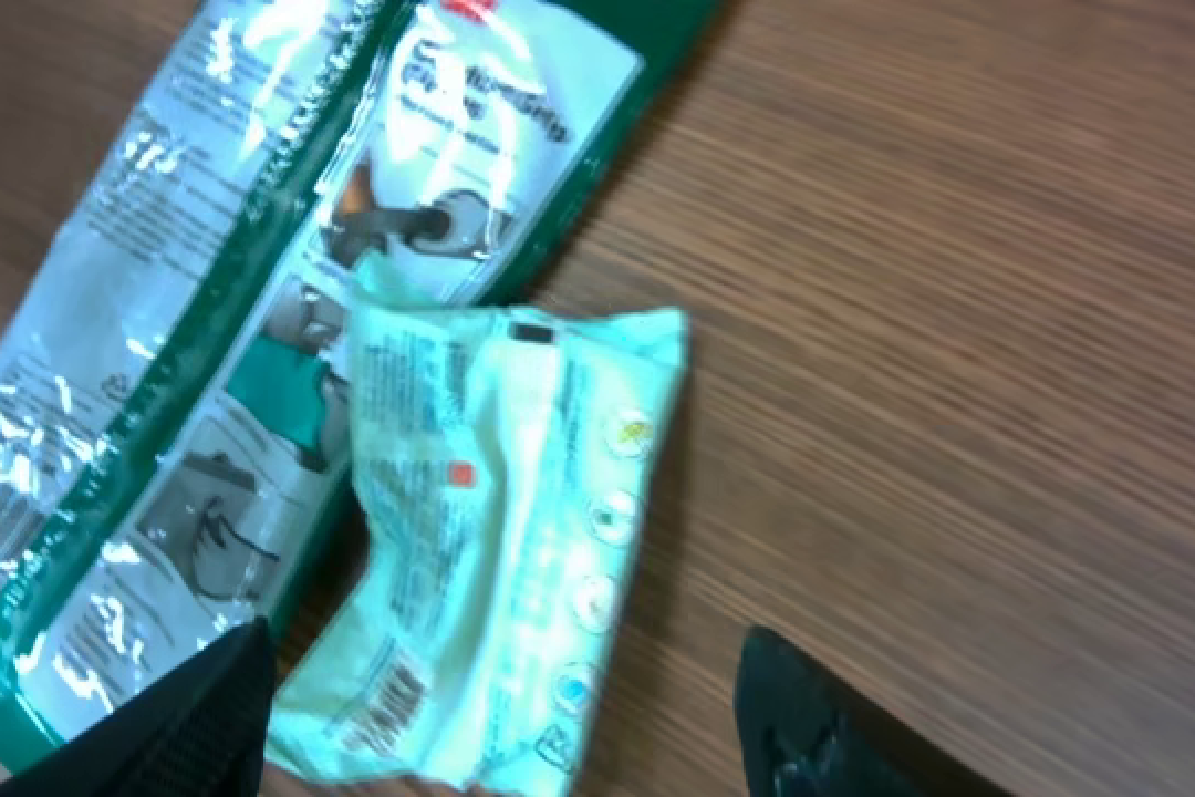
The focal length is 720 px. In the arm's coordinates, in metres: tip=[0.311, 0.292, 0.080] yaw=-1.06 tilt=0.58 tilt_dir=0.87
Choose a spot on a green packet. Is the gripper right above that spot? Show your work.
Green packet: at (357, 129)
Spot straight below the gripper: (570, 589)
Gap right in the image ≈ -0.060 m
Gap up in the image ≈ 0.118 m
Image right, in the arm's axes = (cos(yaw), sin(yaw)) = (cos(-1.06), sin(-1.06)) = (0.489, -0.872)
Image up, in the arm's axes = (-sin(yaw), cos(yaw)) = (0.872, 0.489)
Move = gap right * image right + gap up * image up = -0.060 * (0.489, -0.872) + 0.118 * (0.872, 0.489) = (0.074, 0.110) m
New position = tip + move = (0.311, 0.292) + (0.074, 0.110) = (0.385, 0.402) m
Length of the move = sqrt(0.074^2 + 0.110^2) = 0.133 m
Lined up (within 0.02 m)? 0.133 >= 0.02, so no
